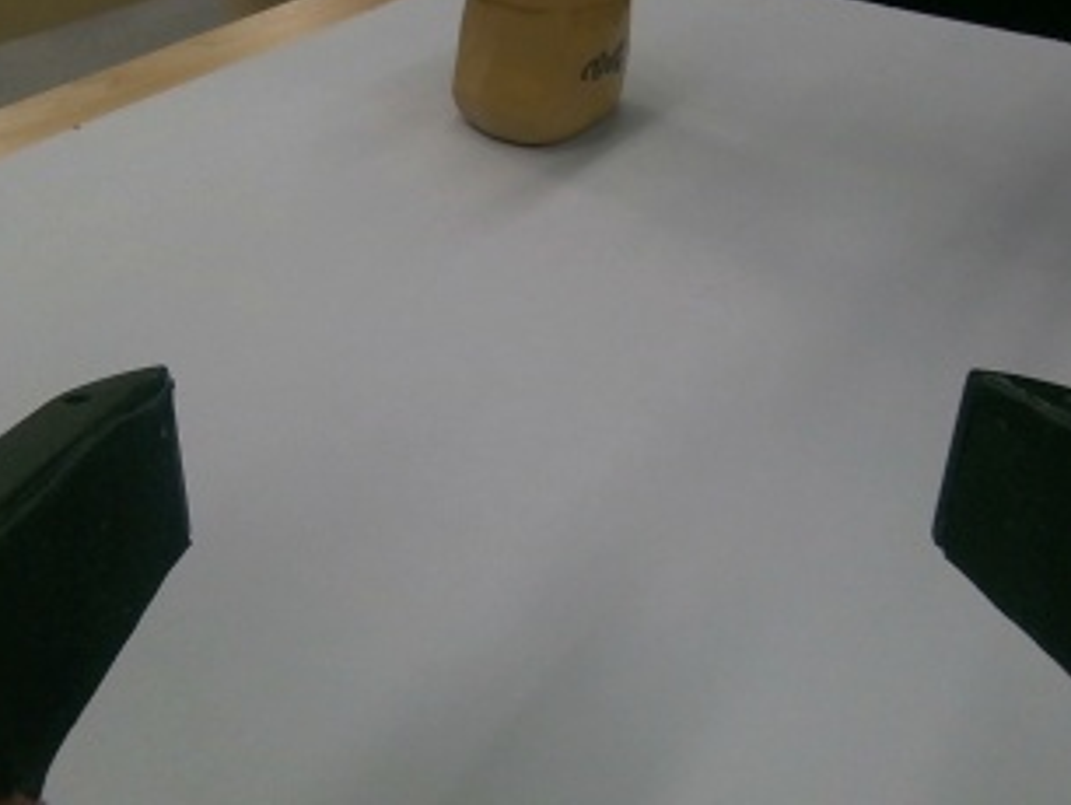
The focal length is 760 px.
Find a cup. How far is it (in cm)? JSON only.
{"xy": [537, 57], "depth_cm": 31.9}
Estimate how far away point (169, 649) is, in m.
0.18
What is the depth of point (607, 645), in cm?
18.2
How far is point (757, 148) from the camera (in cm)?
34.3
